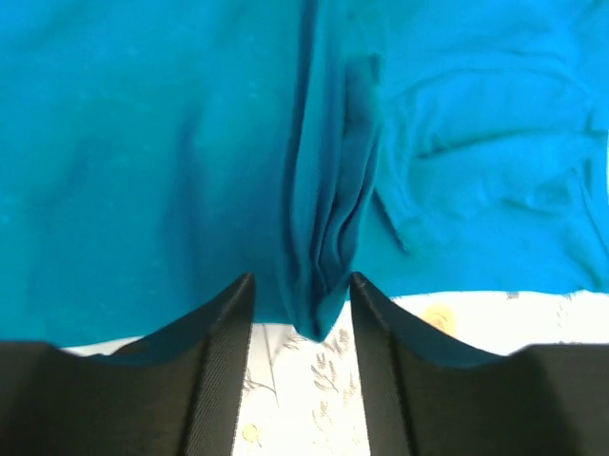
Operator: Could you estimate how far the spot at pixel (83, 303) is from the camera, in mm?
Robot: Maybe 155 mm.
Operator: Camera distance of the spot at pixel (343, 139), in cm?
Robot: Somewhere near 17.3 cm.
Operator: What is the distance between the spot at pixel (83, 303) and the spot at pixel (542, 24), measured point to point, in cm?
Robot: Roughly 30.8 cm.
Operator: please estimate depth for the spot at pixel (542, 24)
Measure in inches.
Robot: Looks like 9.4 in.
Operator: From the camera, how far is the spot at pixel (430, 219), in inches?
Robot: Looks like 8.5 in.
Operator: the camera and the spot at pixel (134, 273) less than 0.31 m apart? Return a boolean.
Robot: true
